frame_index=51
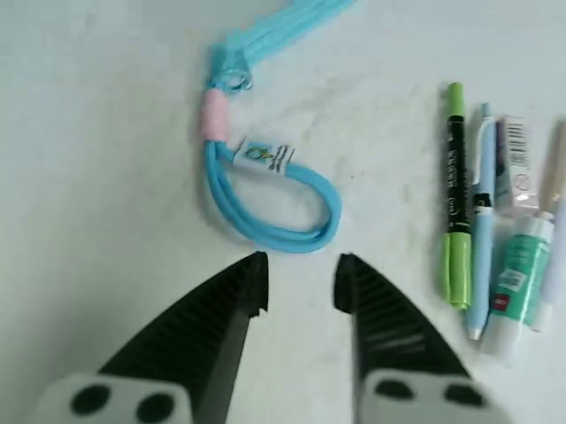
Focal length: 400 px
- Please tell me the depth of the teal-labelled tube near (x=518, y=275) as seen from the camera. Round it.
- Close to 9 inches.
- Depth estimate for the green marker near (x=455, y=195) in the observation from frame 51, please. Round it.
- I'd say 9 inches.
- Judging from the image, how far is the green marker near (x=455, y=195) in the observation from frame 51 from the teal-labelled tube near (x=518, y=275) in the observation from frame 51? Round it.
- That's roughly 2 inches.
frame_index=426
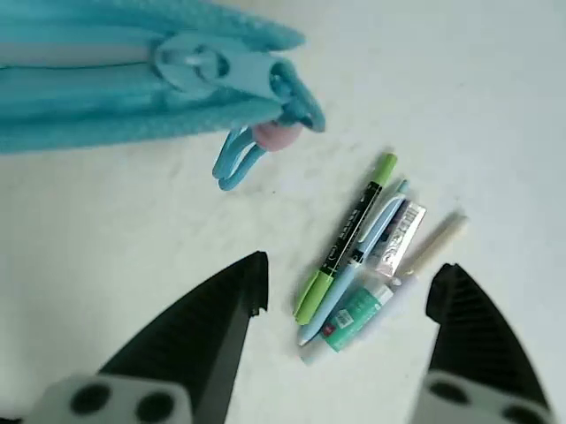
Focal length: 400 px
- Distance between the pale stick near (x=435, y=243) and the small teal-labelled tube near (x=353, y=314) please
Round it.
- approx 3 inches
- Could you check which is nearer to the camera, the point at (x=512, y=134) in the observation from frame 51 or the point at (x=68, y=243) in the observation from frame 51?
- The point at (x=68, y=243) in the observation from frame 51 is closest.
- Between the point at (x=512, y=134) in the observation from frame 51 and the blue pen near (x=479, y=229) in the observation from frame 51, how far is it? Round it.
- It's about 3 inches.
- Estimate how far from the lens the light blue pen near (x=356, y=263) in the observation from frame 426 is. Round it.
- Depth: 12 inches.
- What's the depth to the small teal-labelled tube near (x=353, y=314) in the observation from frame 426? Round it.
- Roughly 11 inches.
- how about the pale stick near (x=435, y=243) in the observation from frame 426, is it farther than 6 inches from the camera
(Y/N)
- Y
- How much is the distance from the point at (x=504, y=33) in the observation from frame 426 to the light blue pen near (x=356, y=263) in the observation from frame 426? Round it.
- Somewhere around 9 inches.
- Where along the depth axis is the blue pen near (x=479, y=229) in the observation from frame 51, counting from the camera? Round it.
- Depth: 9 inches.
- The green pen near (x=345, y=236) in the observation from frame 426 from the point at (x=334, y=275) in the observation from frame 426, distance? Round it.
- It comes to 1 inch.
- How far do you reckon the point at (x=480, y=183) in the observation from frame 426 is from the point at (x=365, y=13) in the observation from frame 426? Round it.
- Just about 6 inches.
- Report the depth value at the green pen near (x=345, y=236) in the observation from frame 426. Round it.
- That's 11 inches.
